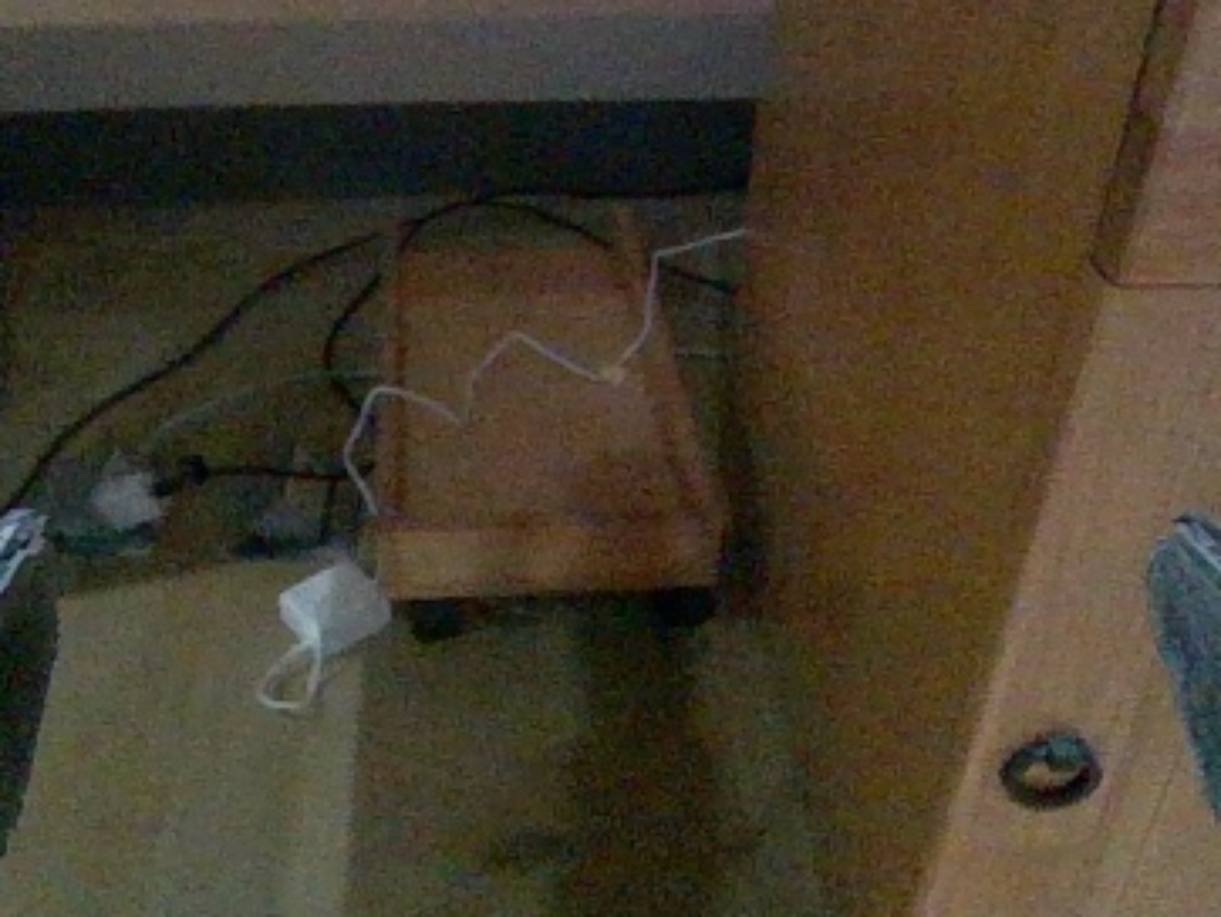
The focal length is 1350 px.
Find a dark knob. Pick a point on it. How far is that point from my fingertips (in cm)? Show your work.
Where the fingertips would meet: at (588, 567), depth ~ 10.0 cm
Dark knob: at (1057, 770), depth ~ 56.1 cm
Ahead = object depth - fingertip depth = 56.1 - 10.0 = 46.1 cm
Right of the fingertips ~ 23.4 cm
Down from the fingertips ~ 19.0 cm
Distance = sqrt(ahead**2 + right**2 + down**2) = sqrt(46.1**2 + 23.4**2 + 19.0**2) = 55.1 cm
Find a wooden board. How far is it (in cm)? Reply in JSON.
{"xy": [629, 504], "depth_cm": 100.1}
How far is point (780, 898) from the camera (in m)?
0.799
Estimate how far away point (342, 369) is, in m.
1.219
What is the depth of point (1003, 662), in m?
0.529
